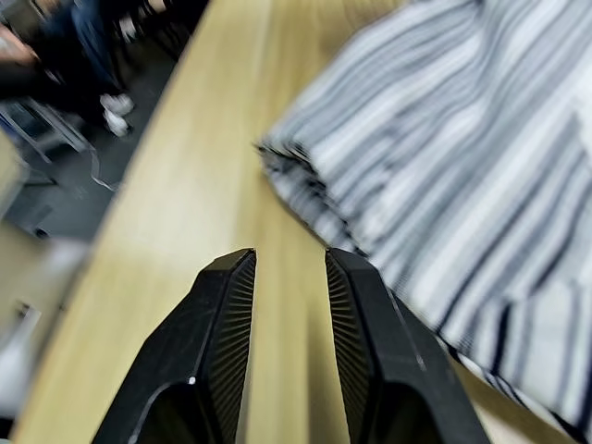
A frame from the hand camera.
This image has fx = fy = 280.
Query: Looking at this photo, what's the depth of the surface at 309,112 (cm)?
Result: Somewhere near 16.8 cm.
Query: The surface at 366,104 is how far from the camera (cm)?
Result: Maybe 16.2 cm.
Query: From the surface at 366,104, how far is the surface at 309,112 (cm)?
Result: It's about 3.3 cm.
